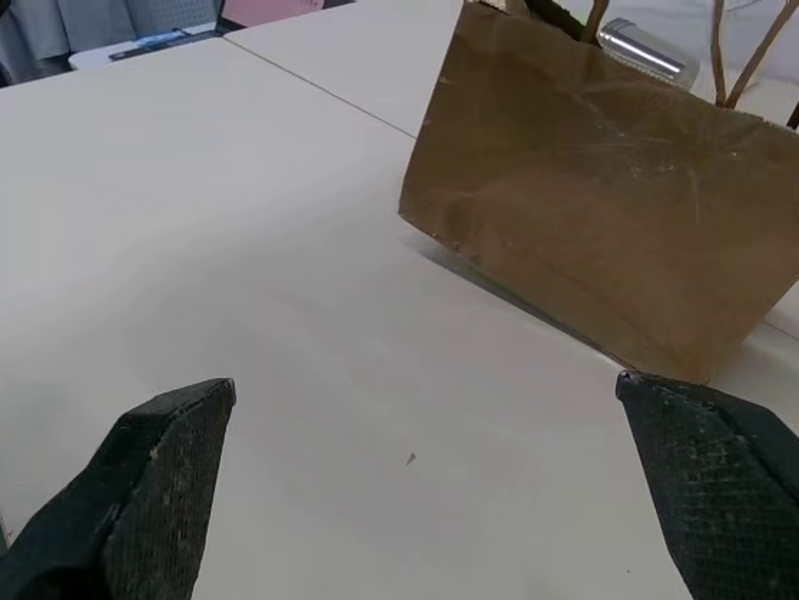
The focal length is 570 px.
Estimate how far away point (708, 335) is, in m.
0.268
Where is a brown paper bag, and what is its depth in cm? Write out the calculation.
Location: (647, 214)
Edge pixels: (424, 123), (793, 284)
Apparent size = √((793 − 424)² + (284 − 123)²) = 403 px
True size ≈ 19.9 cm
Distance = focal length × true size / apparent size = 570 × 19.9 / 403 = 28.1 cm
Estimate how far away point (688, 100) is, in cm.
24.3
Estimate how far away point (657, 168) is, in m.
0.260
